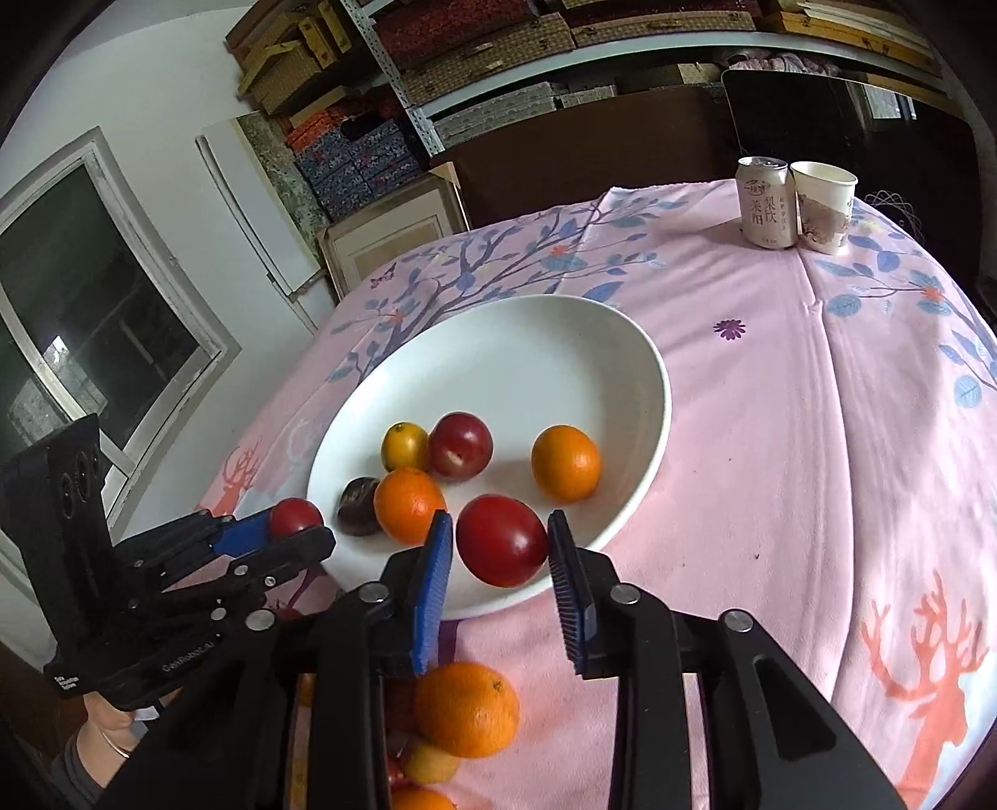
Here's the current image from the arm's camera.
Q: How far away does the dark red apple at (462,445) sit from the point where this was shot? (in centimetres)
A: 22 cm
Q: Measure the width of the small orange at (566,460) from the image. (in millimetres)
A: 35 mm
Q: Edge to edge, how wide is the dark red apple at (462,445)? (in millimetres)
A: 38 mm
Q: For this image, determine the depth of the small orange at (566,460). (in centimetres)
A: 18 cm
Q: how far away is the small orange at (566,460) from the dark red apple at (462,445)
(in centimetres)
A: 7 cm
